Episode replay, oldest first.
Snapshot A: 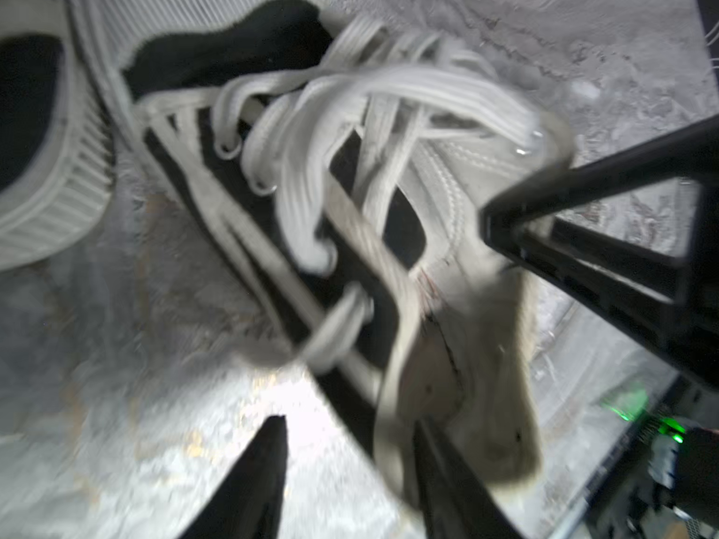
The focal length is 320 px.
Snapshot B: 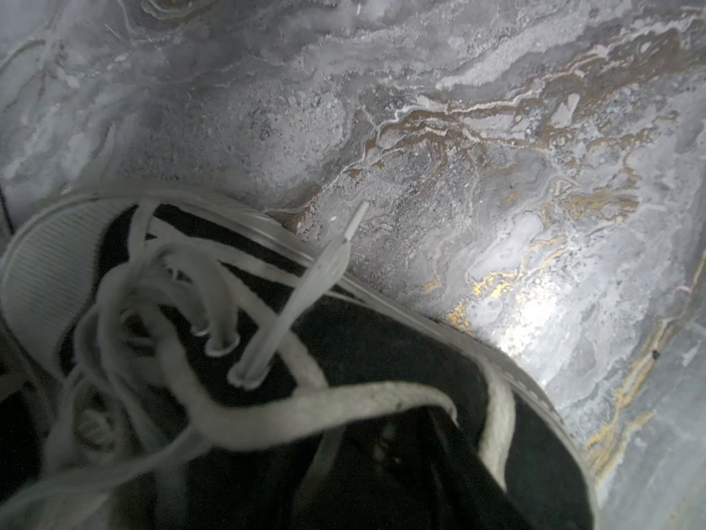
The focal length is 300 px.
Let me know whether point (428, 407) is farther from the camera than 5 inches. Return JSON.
{"value": false}

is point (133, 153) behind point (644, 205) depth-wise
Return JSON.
{"value": true}

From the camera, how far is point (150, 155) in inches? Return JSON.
{"value_in": 5.8}

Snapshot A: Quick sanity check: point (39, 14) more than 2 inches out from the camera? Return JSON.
{"value": true}

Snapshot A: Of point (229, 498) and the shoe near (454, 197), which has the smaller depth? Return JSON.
{"value": "point (229, 498)"}

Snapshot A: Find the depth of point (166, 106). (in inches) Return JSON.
{"value_in": 4.2}

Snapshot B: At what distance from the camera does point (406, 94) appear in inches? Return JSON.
{"value_in": 5.0}

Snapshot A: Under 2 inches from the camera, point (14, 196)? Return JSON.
{"value": false}

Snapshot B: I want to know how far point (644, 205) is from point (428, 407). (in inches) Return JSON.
{"value_in": 4.7}

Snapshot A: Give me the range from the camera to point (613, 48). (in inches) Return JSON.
{"value_in": 9.5}

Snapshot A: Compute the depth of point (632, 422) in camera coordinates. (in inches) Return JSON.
{"value_in": 10.4}

